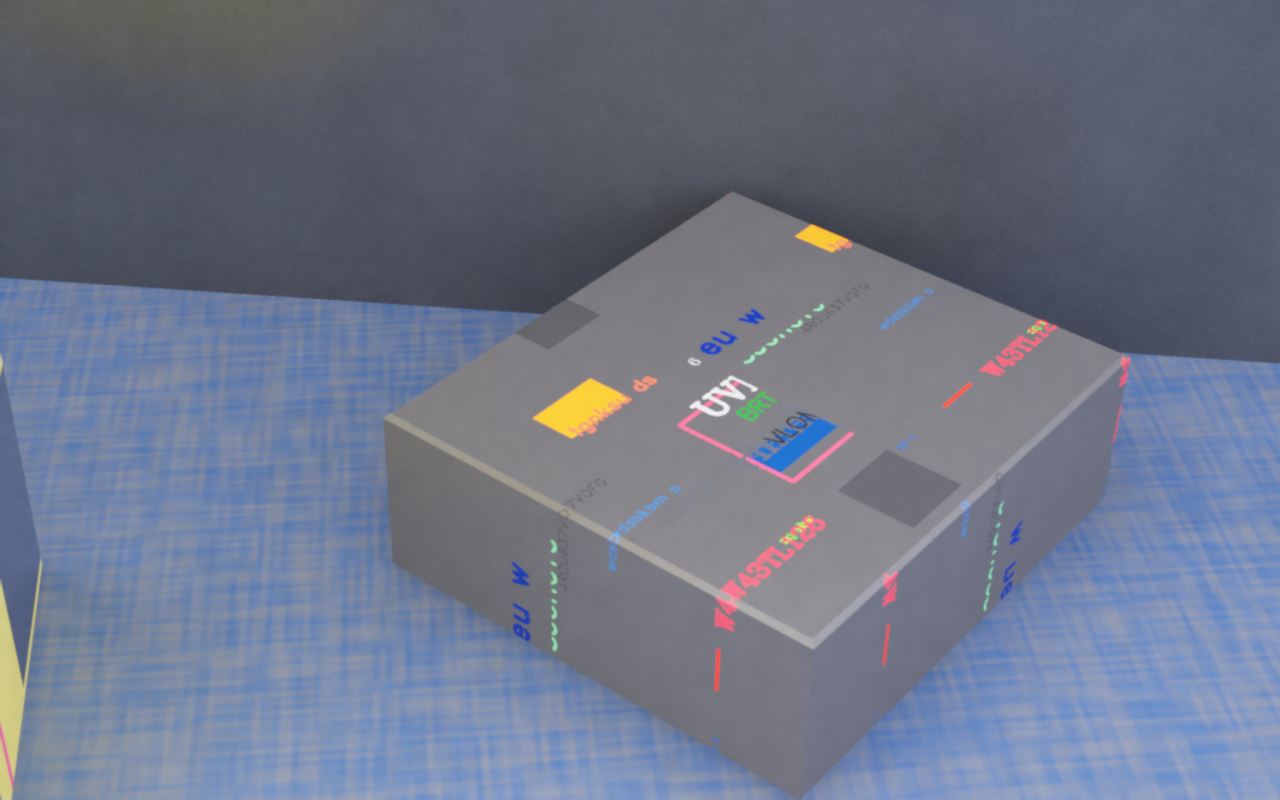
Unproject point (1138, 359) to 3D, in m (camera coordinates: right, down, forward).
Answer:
(0.089, -0.007, 0.375)

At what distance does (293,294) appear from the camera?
0.386 metres

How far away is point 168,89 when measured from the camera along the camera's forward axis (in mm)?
363

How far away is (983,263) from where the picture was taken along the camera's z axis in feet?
1.209

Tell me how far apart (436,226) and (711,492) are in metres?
0.102

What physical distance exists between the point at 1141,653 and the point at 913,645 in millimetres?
39

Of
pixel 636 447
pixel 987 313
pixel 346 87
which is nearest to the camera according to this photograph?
pixel 636 447

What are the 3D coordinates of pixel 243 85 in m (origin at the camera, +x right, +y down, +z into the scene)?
(-0.068, -0.054, 0.361)

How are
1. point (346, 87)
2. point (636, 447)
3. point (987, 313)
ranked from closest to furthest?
point (636, 447)
point (987, 313)
point (346, 87)

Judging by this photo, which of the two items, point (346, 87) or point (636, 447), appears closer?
point (636, 447)

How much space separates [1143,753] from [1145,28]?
119mm

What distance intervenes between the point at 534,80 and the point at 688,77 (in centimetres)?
2.6

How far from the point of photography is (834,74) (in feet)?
1.147

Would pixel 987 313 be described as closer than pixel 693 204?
Yes

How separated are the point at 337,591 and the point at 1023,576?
106 mm

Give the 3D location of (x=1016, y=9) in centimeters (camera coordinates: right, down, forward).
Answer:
(6.1, -6.3, 34.0)

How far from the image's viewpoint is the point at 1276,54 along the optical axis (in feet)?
1.116

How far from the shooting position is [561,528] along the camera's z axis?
11.55 inches

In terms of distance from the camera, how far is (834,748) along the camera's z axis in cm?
29.0

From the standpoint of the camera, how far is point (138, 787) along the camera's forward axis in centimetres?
28.8

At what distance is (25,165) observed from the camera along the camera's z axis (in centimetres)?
37.5

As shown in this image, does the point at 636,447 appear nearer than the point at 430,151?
Yes
